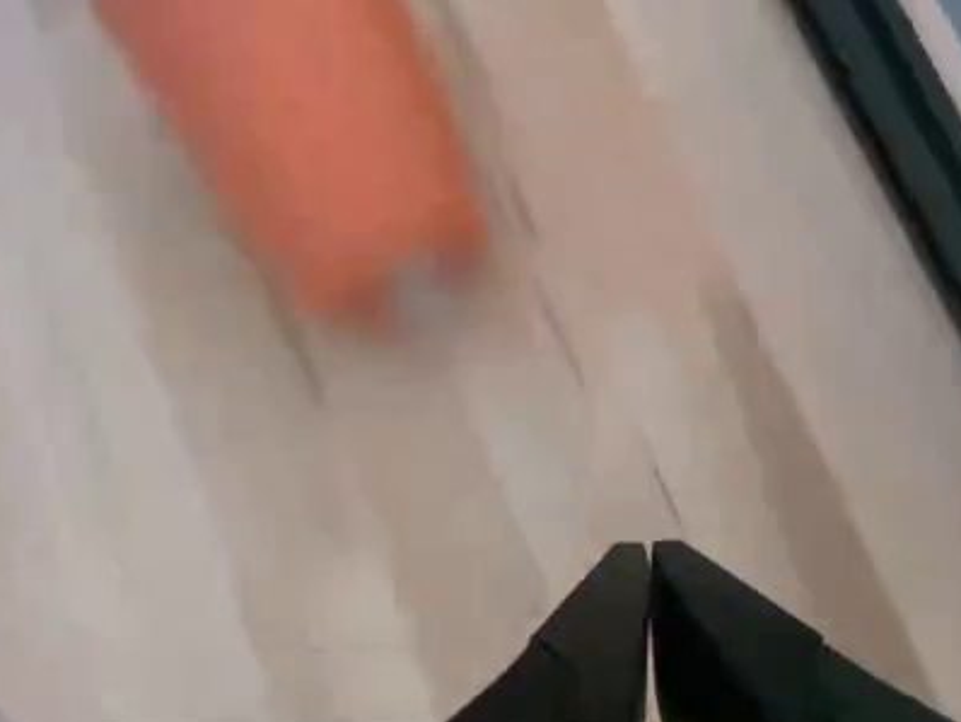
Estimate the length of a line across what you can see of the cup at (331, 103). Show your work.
Real size ≈ 6.9 cm
Opposite edges: (206, 183), (422, 46)
Size in the image = sqrt((422 - 206)^2 + (183 - 46)^2) = 256 px
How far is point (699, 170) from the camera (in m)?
0.249
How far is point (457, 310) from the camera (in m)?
0.244
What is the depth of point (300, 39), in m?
0.187
